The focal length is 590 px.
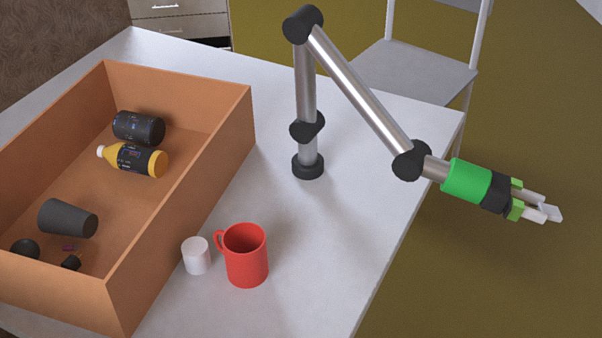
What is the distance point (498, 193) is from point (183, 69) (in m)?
1.028

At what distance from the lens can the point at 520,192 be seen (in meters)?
1.134

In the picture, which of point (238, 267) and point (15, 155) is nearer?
point (238, 267)

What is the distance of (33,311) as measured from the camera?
1.110 m

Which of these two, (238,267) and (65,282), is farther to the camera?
(238,267)

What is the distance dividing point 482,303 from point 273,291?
112.7 centimetres

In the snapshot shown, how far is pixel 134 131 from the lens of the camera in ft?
4.694

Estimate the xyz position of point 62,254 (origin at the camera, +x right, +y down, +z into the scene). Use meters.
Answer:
(-0.489, 0.176, 1.214)

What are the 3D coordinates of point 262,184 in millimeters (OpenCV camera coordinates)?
(-89, 35, 1366)

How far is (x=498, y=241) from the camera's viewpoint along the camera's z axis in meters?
2.221

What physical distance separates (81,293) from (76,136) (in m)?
0.548

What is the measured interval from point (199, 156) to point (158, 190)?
22.0cm

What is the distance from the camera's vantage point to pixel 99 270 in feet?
3.874

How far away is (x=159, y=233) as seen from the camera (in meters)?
1.089

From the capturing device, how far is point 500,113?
2820 mm

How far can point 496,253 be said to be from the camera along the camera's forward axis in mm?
2180

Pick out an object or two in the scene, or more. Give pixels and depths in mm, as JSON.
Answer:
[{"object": "cup", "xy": [66, 219], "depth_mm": 1201}, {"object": "plug", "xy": [72, 262], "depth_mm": 1161}, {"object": "mug", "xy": [247, 264], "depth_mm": 1096}, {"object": "ball", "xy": [26, 248], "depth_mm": 1161}]

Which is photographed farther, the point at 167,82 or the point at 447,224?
the point at 447,224
